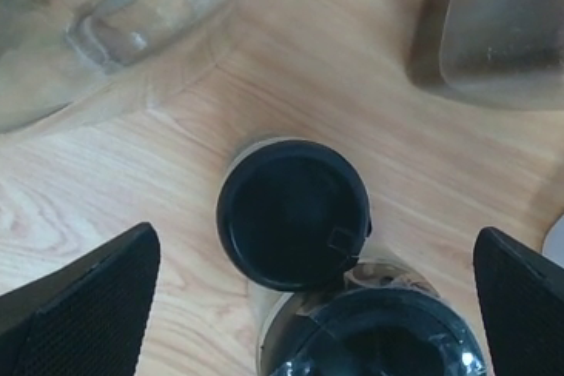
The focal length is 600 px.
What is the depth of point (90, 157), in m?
0.250
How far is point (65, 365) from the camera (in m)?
0.096
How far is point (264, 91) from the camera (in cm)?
25.8
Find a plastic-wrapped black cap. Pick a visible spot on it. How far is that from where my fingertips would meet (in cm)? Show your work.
Where the fingertips would meet: pixel (314, 244), depth ≈ 14.9 cm
Plastic-wrapped black cap: pixel (293, 214), depth ≈ 16.2 cm
Forward = object depth − fingertip depth = 16.2 − 14.9 = 1.3 cm
Right of the fingertips ≈ -0.6 cm
Down from the fingertips ≈ -0.6 cm
Total distance = √(forward² + right² + down²) = √(1.3² + (-0.6)² + (-0.6)²) = 1.6 cm
